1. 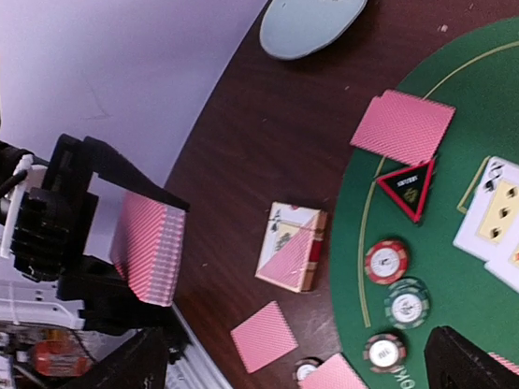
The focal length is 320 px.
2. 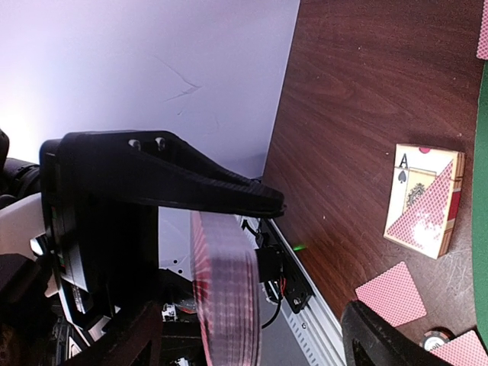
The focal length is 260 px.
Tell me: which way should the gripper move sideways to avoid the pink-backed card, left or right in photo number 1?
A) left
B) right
A)
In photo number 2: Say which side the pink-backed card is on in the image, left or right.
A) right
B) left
A)
